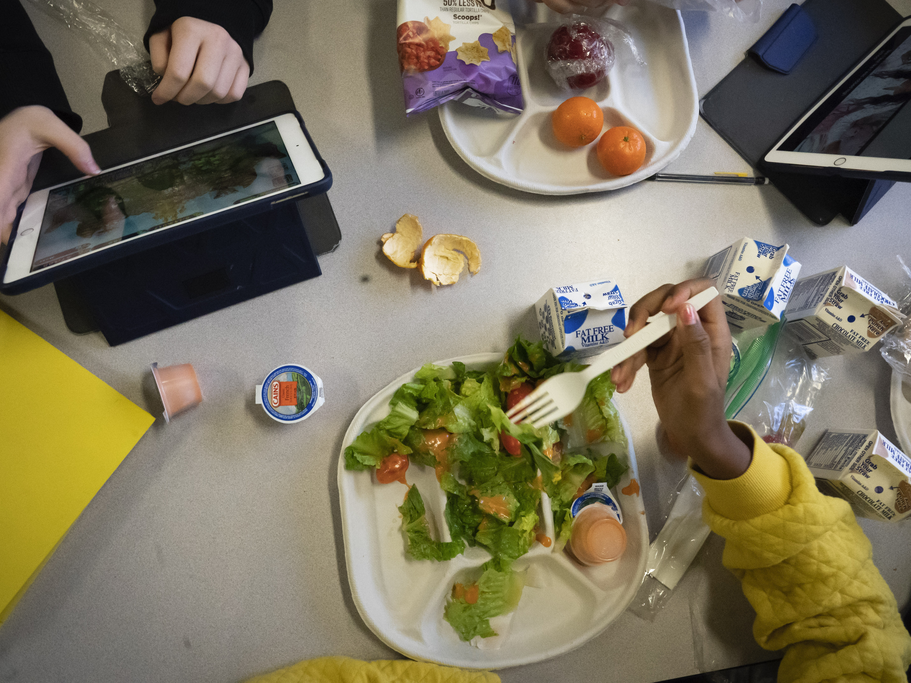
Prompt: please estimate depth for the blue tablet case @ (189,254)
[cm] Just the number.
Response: 50.1

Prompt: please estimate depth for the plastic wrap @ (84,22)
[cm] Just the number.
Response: 56.7

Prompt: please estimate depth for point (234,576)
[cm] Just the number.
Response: 50.3

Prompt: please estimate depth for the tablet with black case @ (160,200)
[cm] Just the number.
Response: 46.7

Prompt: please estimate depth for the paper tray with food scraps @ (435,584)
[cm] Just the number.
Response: 50.4

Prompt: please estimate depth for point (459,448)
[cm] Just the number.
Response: 49.5

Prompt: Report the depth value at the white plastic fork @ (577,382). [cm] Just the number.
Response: 46.5

